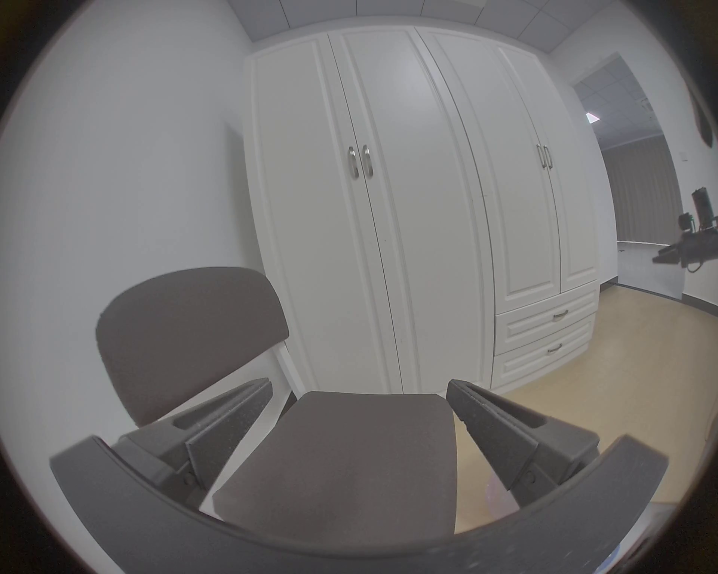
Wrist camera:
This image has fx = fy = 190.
1. Where along the depth axis is pixel (434,429), counting from the camera in inches?
11.2 inches.
2. What's the distance from my viewpoint to pixel (458,202) in inches?
22.5 inches.
3. Compute the depth of pixel (236,422) in camera coordinates. (Unit: inches)
2.4 inches.
4. Can you tell how far pixel (321,274) is from the camera in inches?
24.6 inches.
5. What's the depth of pixel (414,209) in this frame in inches?
22.9 inches.
6. Please determine how far apart pixel (468,170) and pixel (337,207) are. (Unit: inches)
18.4 inches.
7. distance from camera to pixel (337,207) in inches?
23.0 inches.
